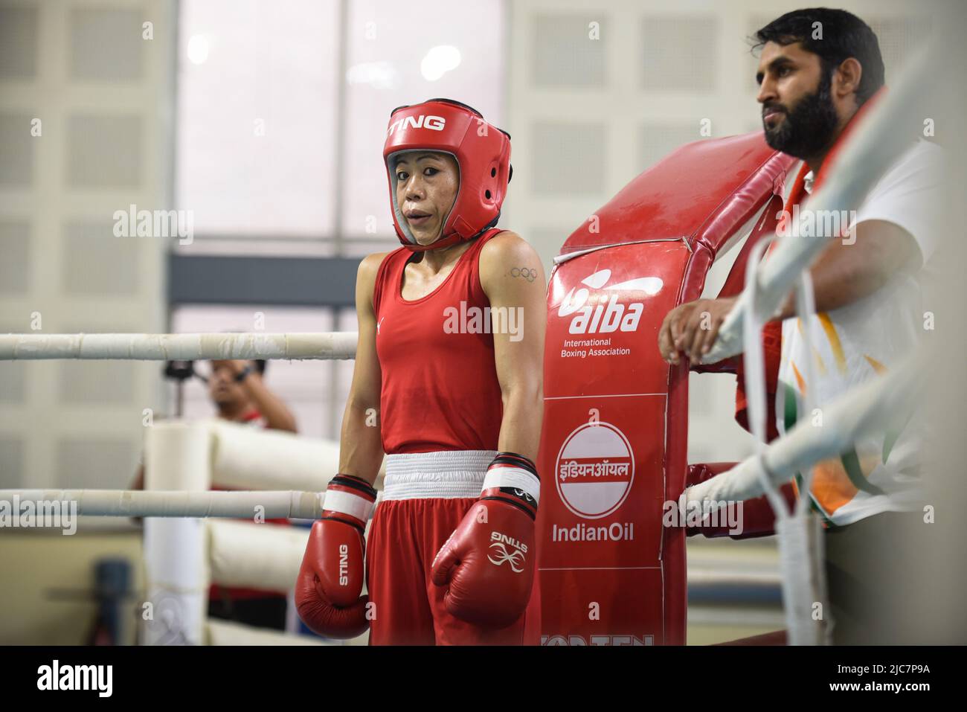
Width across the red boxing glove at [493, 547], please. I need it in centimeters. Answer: Around 13.9 centimeters.
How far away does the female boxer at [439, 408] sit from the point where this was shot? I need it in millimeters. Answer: Around 2680 millimeters.
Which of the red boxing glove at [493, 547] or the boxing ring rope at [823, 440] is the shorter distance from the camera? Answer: The boxing ring rope.
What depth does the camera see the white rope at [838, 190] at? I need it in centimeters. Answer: Around 210.3 centimeters.
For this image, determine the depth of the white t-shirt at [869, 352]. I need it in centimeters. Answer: Around 245.5 centimeters.
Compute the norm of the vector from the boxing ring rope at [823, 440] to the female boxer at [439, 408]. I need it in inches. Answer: Around 30.5 inches.
